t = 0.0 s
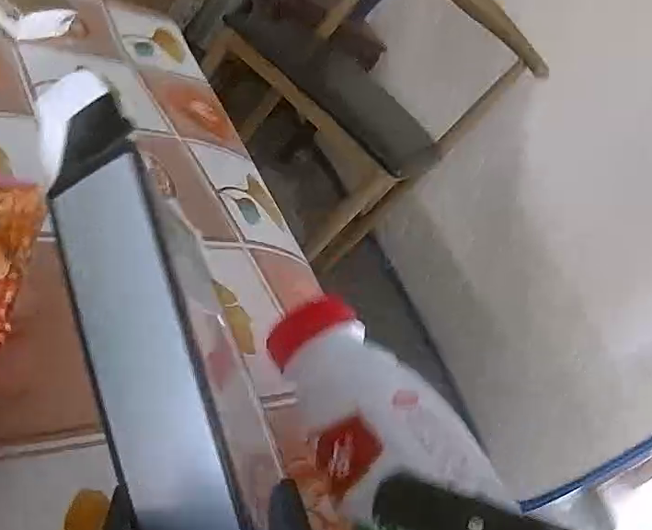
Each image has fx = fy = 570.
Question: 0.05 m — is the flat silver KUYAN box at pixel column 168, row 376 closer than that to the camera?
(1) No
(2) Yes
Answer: (1)

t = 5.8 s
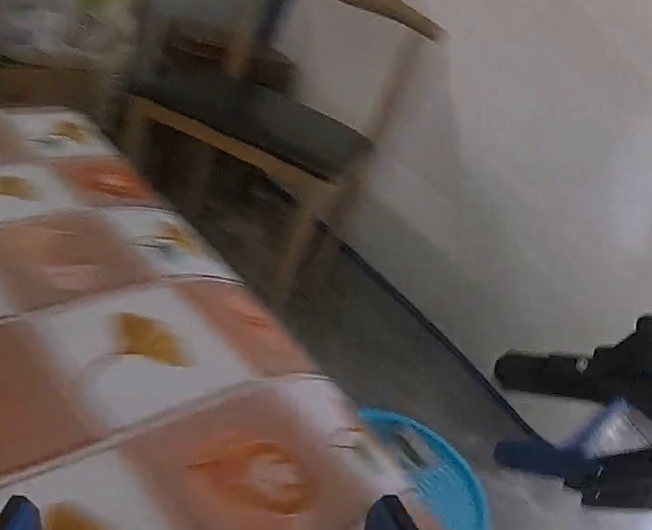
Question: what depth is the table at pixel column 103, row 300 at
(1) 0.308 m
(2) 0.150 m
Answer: (1)

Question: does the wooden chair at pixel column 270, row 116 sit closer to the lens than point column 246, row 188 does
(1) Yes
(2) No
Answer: (1)

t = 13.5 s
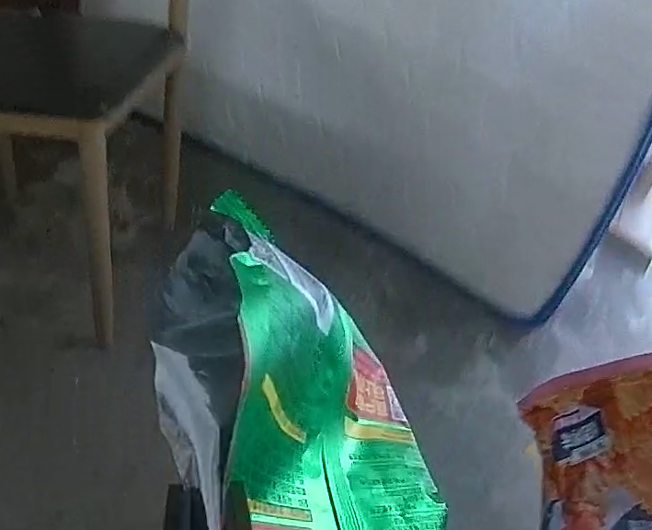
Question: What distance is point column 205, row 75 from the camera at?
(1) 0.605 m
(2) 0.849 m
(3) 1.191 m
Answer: (3)

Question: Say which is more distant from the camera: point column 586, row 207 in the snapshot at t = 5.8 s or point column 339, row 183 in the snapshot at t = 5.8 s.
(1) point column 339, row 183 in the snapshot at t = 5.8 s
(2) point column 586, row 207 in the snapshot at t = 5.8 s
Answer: (2)

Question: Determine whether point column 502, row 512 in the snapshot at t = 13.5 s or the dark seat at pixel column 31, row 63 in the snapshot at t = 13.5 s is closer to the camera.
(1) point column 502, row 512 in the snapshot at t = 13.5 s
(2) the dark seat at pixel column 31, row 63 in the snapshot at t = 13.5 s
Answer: (2)

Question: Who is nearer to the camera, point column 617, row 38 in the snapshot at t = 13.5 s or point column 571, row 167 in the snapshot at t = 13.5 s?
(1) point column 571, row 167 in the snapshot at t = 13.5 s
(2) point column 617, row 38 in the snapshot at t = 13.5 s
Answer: (2)

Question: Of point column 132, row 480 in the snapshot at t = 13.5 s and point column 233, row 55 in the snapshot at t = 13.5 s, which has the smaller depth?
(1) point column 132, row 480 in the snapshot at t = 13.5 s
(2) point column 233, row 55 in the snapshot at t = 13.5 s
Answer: (1)

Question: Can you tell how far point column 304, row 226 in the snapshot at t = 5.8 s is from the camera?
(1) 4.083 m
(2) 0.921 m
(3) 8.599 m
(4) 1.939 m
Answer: (2)

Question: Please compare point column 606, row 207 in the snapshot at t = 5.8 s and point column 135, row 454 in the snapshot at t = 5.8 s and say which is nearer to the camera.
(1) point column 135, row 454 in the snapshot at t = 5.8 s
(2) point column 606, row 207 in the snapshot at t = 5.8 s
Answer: (1)

